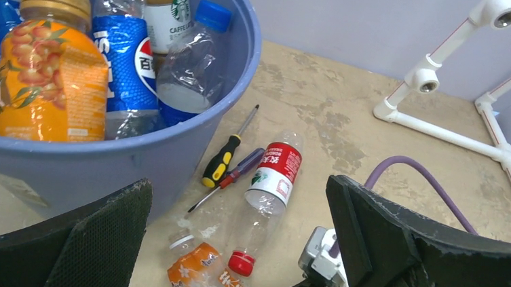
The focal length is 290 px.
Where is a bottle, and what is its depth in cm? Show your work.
Pixel: (258, 215)
Edges: (245, 193), (283, 211)
Span in pixels = √((283 − 245)² + (211 − 193)²) = 42 px
Real span ≈ 6.0 cm
Depth = focal length × real span ÷ span in pixels = 290 × 6.0 ÷ 42 = 41.4 cm
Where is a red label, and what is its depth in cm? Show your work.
Pixel: (282, 157)
Edges: (265, 152), (299, 168)
Span in pixels = √((299 − 265)² + (168 − 152)²) = 38 px
Real span ≈ 5.7 cm
Depth = focal length × real span ÷ span in pixels = 290 × 5.7 ÷ 38 = 43.5 cm
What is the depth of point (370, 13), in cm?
63.9
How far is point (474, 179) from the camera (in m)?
0.661
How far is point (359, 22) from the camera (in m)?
0.656
